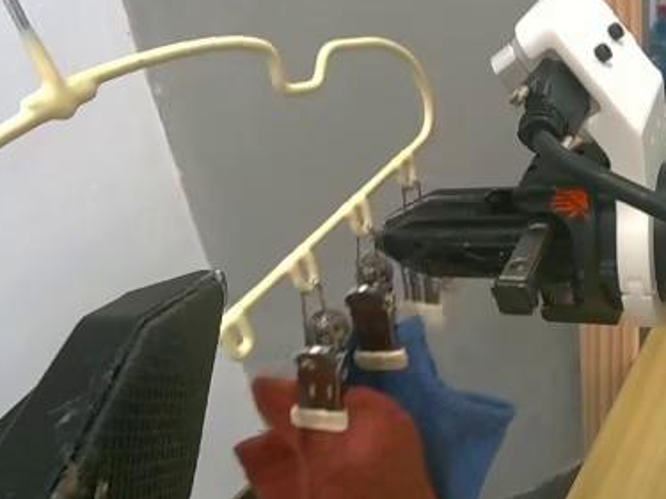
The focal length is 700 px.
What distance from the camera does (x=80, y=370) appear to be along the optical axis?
7.5 cm

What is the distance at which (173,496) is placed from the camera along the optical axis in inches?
3.27

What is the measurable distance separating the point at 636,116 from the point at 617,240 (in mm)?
41

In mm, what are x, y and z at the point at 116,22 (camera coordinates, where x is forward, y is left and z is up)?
(949, 284, 302)

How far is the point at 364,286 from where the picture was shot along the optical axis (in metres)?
0.267

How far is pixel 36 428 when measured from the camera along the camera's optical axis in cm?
6.8

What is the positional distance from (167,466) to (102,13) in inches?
37.68

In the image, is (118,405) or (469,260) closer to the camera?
(118,405)

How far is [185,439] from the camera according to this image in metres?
0.088

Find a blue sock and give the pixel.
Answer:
(441, 418)

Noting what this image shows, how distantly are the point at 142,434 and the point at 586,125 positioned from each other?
0.573ft

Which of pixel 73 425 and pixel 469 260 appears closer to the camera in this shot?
pixel 73 425

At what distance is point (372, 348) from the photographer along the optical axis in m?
0.272

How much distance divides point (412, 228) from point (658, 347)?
34.5 centimetres

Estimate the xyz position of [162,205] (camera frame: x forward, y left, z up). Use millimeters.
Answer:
(1040, 243, 66)

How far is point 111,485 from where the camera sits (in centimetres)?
6.8

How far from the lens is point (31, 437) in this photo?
0.067 meters
